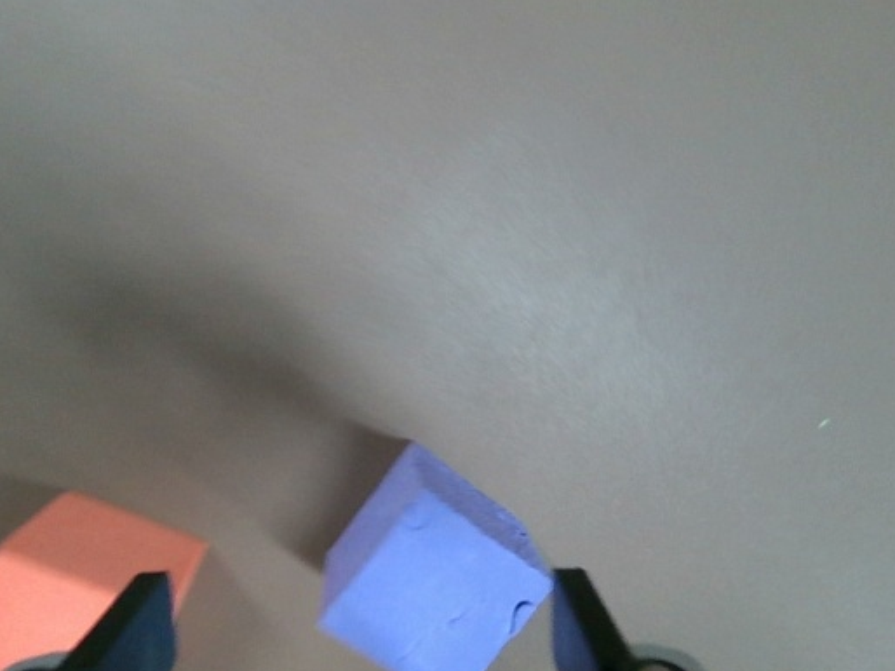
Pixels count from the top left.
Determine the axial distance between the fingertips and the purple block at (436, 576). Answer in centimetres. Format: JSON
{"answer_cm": 5.6}

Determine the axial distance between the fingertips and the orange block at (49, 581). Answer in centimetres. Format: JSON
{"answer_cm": 5.1}

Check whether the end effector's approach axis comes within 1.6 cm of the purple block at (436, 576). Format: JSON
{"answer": false}

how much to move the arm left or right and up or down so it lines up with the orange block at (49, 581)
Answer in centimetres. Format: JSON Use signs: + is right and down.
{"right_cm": -10.5, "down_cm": 2.6}

